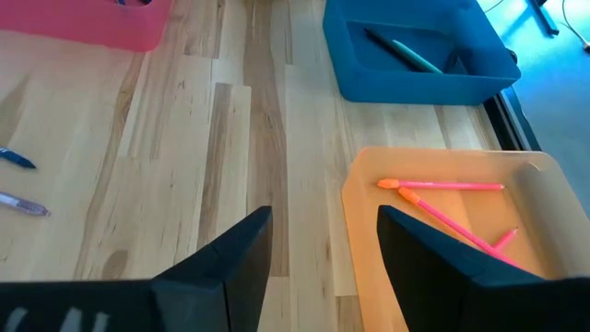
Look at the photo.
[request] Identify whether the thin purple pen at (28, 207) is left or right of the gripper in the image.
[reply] Pretty sure it's left.
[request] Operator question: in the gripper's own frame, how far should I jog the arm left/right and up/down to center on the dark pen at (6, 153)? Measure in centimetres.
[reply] Aligning the claw with the dark pen at (6, 153) in the gripper frame takes 28.2 centimetres to the left and 2.9 centimetres down.
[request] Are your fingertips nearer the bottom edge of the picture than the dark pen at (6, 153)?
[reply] Yes.
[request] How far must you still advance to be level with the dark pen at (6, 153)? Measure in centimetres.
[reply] Close to 16.3 centimetres.
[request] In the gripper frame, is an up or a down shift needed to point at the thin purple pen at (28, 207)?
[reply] The gripper should go down.
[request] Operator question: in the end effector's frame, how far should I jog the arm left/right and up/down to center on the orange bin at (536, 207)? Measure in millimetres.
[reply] It's 283 millimetres to the right and 122 millimetres down in the gripper's frame.
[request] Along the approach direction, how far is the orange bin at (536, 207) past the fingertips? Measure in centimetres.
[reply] 23.4 centimetres from the fingertips.
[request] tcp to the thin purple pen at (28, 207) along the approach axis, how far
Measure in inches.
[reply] 5.2 inches ahead.
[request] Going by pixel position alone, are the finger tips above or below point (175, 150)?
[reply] The finger tips appear below point (175, 150) in the image.
